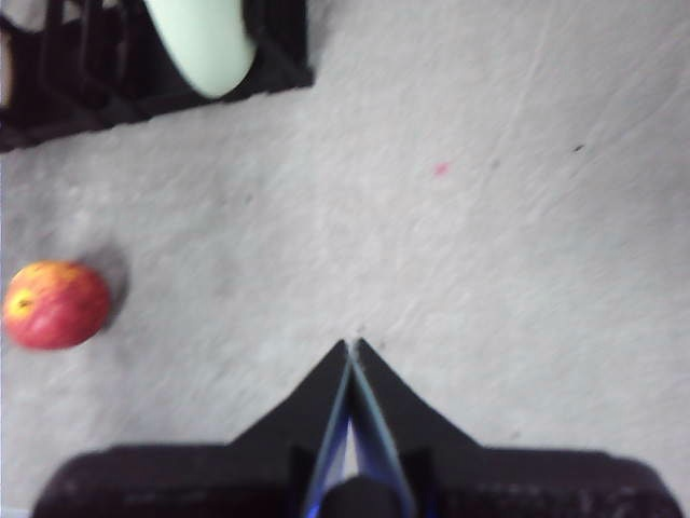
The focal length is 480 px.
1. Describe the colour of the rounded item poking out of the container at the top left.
It is pale green.
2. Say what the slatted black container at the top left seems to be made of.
Plastic
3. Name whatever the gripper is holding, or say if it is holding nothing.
Nothing
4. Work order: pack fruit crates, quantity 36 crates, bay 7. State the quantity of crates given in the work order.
36 crates
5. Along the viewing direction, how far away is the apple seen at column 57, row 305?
38.3cm.
